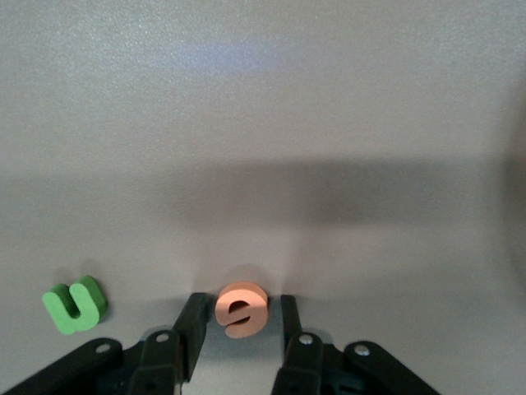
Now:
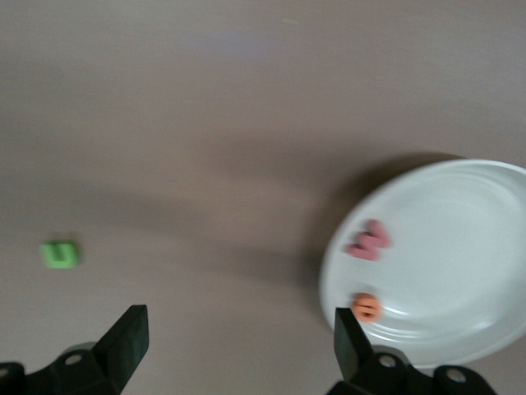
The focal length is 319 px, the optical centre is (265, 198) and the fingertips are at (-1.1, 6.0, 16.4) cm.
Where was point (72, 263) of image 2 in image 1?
[91, 318]
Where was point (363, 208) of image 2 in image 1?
out of view
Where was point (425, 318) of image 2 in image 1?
out of view
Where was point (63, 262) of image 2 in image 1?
[79, 320]
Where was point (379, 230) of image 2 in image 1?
out of view
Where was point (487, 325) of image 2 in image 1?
out of view
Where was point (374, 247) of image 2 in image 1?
out of view
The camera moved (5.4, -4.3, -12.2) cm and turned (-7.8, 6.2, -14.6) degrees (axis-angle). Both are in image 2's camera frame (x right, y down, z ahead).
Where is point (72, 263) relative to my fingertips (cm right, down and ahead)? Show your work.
In image 1: (91, 318)
Lens distortion: small
Without the rotation = (91, 318) rotated by (7.8, -6.2, 14.6) degrees = (29, 225)
Parallax in x = 29 - 72 = -43 px
Pixels from centre = 29 - 265 = -236 px
Depth = (focal length * move right - pixels from centre * move ahead) / parallax = (319 * 5.4 - (-236) * (-12.2)) / (-43) = (1722.6 - 2879.2) / (-43) = -1156.6 / (-43) = 26.9 cm
Right of the camera ≈ -16.4 cm
Down from the camera ≈ 5.5 cm
Offset = (right, down, depth) - fingertips = (-16.4, 5.5, 26.9) - (-1.1, 6.0, 16.4) = (-15.3, -0.5, 10.5) cm
Is that point where the fingertips would close? no
